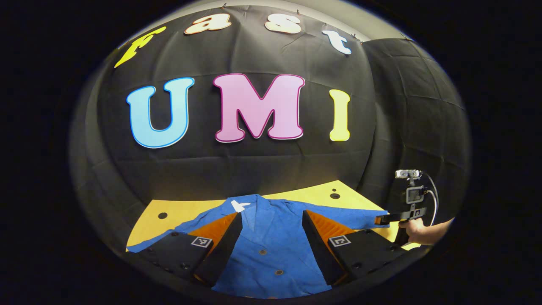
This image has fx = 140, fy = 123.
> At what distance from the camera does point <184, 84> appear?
I'd say 0.392 meters.
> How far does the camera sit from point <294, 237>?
I'd estimate 0.394 meters.
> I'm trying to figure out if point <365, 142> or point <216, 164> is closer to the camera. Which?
That would be point <216, 164>.
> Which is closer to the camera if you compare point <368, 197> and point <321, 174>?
point <321, 174>
